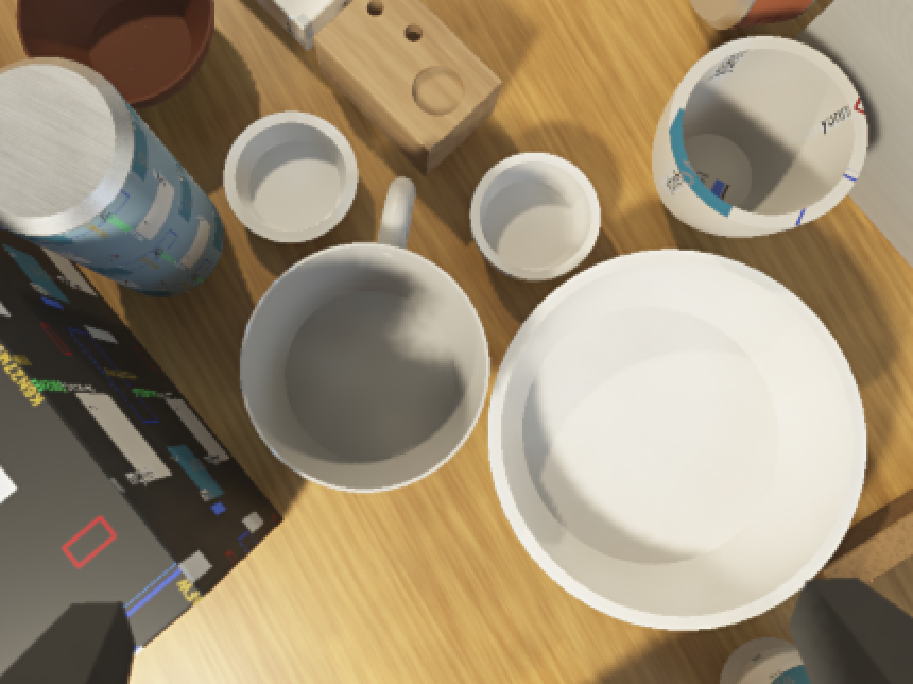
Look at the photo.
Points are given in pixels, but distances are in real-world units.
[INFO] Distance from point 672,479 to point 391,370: 13 cm
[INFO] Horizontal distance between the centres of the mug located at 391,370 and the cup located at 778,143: 18 cm
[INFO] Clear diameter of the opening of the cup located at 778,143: 6 cm
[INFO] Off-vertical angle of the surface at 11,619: 90 deg
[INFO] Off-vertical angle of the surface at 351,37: 90 deg
